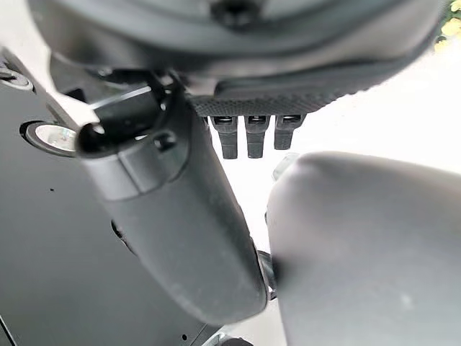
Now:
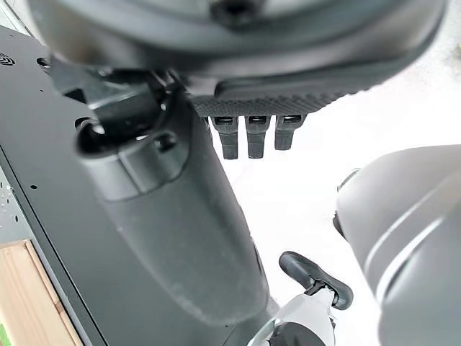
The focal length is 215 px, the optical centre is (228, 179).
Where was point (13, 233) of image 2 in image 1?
out of view
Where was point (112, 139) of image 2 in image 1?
on the gripper
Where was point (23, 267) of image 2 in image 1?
out of view
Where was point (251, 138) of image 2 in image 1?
on the gripper
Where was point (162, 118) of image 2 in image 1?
on the gripper
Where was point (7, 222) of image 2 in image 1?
out of view
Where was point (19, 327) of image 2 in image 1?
out of view
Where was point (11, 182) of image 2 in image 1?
out of view
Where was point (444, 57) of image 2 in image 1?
hidden
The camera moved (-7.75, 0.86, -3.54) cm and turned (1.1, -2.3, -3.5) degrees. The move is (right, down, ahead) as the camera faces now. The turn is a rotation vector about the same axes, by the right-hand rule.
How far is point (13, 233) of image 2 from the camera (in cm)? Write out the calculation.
Match in image 1: out of view, so can't triangulate
Estimated depth: about 38.8 cm
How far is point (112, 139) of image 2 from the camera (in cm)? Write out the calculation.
Match in image 1: it moves with the camera, so can't triangulate
Estimated depth: about 5.7 cm
